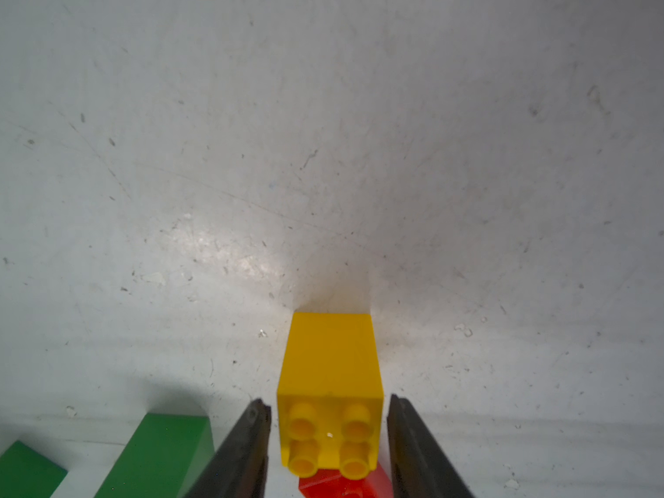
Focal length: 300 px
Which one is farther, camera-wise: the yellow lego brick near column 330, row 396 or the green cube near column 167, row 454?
That would be the green cube.
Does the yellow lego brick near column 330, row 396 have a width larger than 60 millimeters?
No.
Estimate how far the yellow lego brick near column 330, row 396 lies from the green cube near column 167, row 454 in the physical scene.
About 9.9 centimeters apart.
